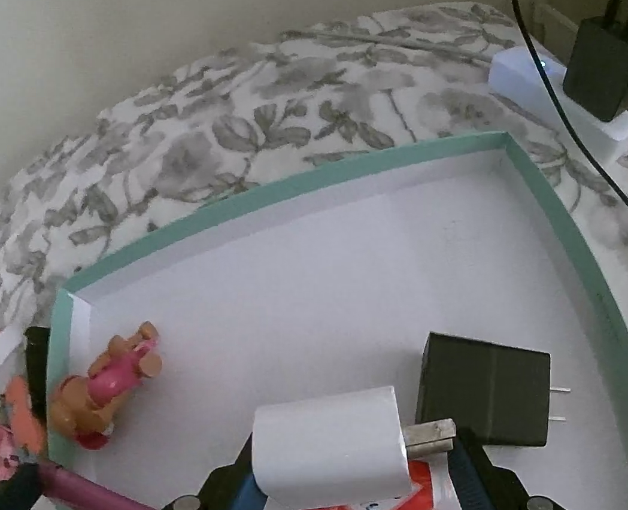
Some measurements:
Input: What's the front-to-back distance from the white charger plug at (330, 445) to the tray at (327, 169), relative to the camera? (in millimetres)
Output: 107 millimetres
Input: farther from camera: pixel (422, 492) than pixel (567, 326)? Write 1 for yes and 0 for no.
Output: 0
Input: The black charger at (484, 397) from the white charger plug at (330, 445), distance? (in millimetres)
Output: 64 millimetres
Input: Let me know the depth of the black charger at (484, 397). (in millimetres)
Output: 114 millimetres
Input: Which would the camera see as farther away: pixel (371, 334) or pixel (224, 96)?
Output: pixel (224, 96)
